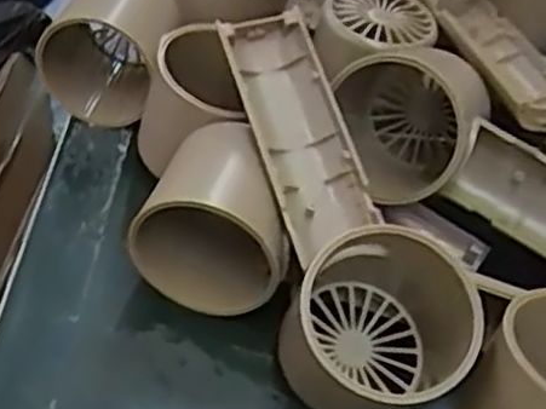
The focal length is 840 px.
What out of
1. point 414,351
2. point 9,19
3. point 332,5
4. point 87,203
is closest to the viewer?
point 414,351

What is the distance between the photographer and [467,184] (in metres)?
0.341

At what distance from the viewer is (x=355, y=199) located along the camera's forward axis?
30.8 cm

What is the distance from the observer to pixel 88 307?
0.319 metres

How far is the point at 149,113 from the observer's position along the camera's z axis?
37.4cm

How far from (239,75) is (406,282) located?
0.099 metres

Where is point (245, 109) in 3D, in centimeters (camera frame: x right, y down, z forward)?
(-1.1, -3.6, 31.6)

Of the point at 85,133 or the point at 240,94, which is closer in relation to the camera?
the point at 240,94

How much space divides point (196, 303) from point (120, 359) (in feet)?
0.128

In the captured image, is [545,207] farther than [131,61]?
No

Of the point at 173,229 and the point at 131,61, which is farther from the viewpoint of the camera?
the point at 131,61

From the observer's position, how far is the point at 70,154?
1.250 feet

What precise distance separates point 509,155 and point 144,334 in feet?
0.514

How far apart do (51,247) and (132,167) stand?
0.054 metres

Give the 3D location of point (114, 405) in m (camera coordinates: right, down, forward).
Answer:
(-0.056, 0.071, 0.292)

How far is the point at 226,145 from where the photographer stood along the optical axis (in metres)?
0.314

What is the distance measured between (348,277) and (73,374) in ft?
0.349

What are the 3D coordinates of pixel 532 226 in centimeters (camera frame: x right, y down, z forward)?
(10.1, 0.9, 33.6)

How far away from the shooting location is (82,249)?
343 millimetres

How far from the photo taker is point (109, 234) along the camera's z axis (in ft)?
1.150

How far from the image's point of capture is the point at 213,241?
1.090ft

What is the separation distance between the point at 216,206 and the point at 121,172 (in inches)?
3.83

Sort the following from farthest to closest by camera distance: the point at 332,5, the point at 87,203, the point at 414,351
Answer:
the point at 332,5, the point at 87,203, the point at 414,351
